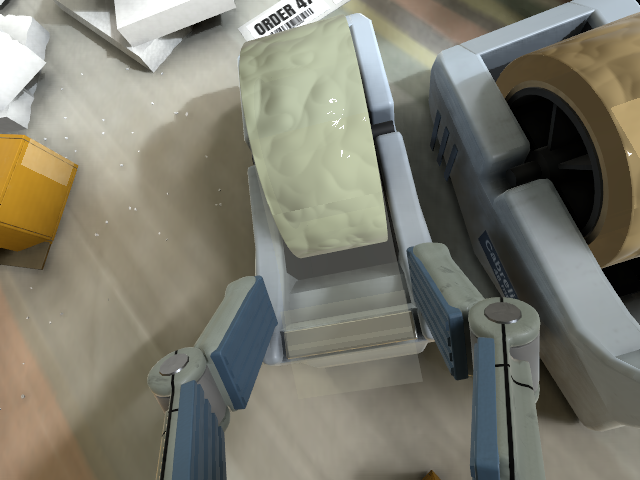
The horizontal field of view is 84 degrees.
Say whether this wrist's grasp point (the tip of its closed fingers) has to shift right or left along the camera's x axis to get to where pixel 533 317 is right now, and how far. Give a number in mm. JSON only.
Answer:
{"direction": "right", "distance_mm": 41}

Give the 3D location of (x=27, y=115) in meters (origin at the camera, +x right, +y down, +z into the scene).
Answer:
(-0.285, -0.121, 0.347)

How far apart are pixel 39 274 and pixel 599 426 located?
1.294 ft

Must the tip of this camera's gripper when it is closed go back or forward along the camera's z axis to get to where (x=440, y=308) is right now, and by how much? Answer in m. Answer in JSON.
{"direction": "back", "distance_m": 0.031}

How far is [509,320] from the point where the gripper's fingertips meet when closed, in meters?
0.058

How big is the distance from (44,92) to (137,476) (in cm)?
36.0

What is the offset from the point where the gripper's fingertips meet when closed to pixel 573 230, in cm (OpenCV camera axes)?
(10.1, -2.6, 2.6)

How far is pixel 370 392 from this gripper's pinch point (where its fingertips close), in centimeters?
12.9

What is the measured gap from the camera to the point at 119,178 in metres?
0.309

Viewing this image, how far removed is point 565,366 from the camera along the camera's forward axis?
0.175 metres

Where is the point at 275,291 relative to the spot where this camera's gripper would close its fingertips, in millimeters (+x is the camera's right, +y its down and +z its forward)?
(-27, 2, 38)

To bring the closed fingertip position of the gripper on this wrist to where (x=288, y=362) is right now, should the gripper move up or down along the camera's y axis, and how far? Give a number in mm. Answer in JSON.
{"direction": "down", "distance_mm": 27}

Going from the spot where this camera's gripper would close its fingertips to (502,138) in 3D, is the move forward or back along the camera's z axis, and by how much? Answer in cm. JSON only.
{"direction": "forward", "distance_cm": 4.2}

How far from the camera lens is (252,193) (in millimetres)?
185

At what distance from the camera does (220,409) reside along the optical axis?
9.9 cm

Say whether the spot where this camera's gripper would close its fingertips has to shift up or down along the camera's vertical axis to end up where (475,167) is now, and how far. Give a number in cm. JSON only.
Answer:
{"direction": "up", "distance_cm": 5.9}

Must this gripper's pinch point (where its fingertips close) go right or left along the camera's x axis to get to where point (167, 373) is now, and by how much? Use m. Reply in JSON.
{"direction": "left", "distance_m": 0.045}

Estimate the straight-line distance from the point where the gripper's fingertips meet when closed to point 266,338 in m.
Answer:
0.029

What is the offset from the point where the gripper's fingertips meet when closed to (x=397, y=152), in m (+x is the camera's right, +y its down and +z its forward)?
(0.032, -0.065, 0.050)

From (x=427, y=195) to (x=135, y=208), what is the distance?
0.234 metres
